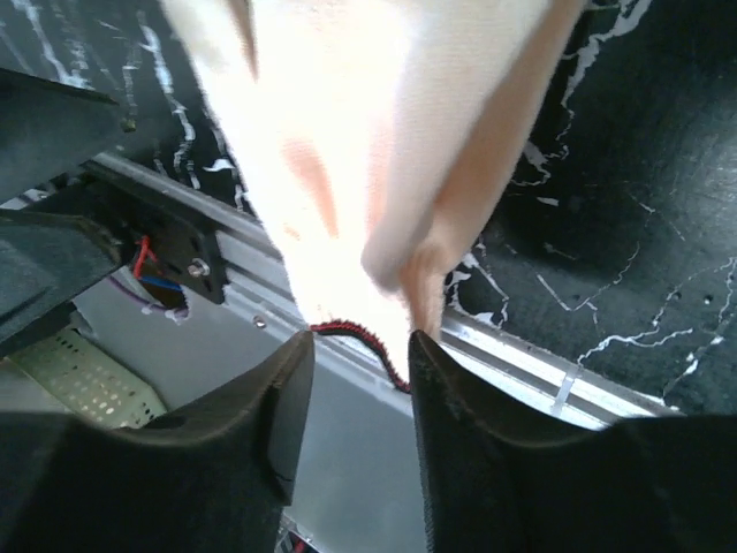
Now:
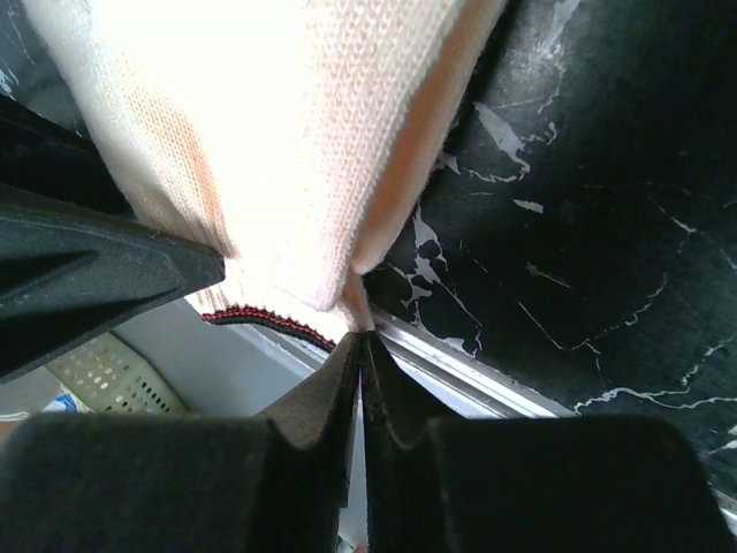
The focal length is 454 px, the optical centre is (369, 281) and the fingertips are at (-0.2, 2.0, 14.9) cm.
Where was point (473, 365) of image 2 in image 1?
[498, 336]
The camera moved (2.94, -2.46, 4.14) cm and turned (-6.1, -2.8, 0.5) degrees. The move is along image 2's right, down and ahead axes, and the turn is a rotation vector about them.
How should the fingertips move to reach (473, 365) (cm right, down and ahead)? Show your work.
Same point in image 1: (498, 336)
Lens distortion: small
Corrected for the turn = (498, 336) rotated by (6.1, 2.8, -0.5) degrees = (522, 287)
Shift in y = 287 − 365 = -78 px
Pixels from centre = 287 − 281 = 6 px
Depth = (focal length × move down − pixels from centre × move ahead) / shift = (454 × (-2.46) − 6 × 4.14) / (-78) = (-1116.84 − 24.84) / (-78) = -1141.68 / (-78) = 14.6 cm
Right of the camera = (x − centre x) × depth / focal length = (473 − 369) × 14.6 / 454 = 3.3 cm
Down from the camera = (y − centre y) × depth / focal length = (365 − 281) × 14.6 / 454 = 2.7 cm
Offset = (right, down, depth) − fingertips = (3.3, 2.7, 14.6) − (-0.2, 2.0, 14.9) = (3.5, 0.7, -0.3) cm
Is that point where the fingertips would close? maybe
